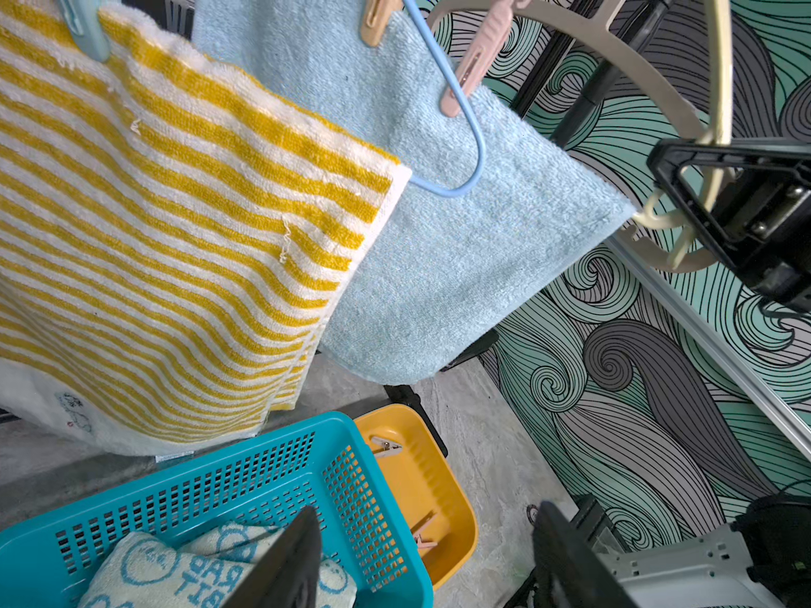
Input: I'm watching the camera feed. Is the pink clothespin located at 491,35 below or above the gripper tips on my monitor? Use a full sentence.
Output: The pink clothespin located at 491,35 appears above the gripper tips in the image.
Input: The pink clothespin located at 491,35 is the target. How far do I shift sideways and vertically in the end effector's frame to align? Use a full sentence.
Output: To center the pink clothespin located at 491,35 on the tool axis, the gripper moves 3.5 cm right and 13.1 cm up.
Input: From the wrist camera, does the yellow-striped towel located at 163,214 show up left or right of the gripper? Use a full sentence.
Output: Aligning the TCP with the yellow-striped towel located at 163,214 requires a shift to the left.
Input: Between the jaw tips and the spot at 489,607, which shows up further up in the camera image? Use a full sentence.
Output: In the camera image, the jaw tips appear further up.
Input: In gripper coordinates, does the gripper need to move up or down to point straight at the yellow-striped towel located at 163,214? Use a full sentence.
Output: For pointing at the yellow-striped towel located at 163,214, the required vertical shift in the gripper frame is up.
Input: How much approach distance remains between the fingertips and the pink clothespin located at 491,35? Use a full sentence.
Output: Measured along the approach axis, the fingertips are short of the pink clothespin located at 491,35 by 17.4 cm.
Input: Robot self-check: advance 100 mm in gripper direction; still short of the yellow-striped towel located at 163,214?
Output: Yes
